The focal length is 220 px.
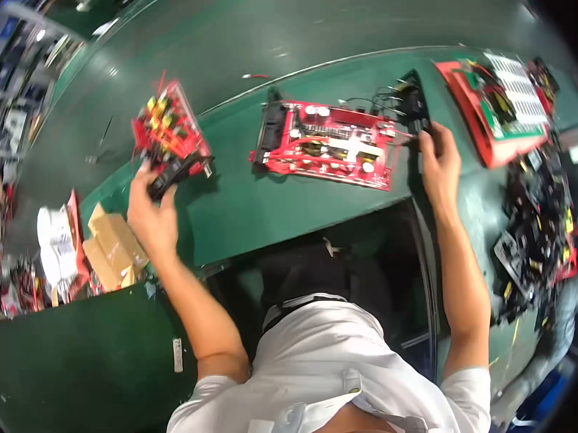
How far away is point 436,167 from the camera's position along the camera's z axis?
26.5 cm

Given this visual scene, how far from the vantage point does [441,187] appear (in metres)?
0.263

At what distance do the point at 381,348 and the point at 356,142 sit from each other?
0.333m

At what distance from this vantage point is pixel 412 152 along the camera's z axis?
0.331 meters

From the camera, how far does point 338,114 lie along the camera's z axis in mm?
365

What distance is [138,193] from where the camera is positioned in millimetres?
261

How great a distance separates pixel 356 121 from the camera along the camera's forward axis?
1.173ft

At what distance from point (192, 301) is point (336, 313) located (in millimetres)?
276

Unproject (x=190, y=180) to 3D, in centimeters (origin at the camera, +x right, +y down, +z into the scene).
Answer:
(-18.7, -7.0, 39.1)

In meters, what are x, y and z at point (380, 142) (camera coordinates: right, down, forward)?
(0.154, -0.123, 0.333)

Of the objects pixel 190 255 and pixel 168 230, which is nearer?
pixel 168 230

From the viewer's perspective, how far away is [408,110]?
0.311 meters

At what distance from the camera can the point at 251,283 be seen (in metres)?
1.009

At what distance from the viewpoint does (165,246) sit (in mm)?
274

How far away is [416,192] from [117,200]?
63.0 cm

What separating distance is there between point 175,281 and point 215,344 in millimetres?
131

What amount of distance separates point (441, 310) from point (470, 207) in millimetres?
194

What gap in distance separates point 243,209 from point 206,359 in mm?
273

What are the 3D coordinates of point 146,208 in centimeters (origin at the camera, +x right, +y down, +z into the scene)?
(-19.9, -1.1, 26.5)
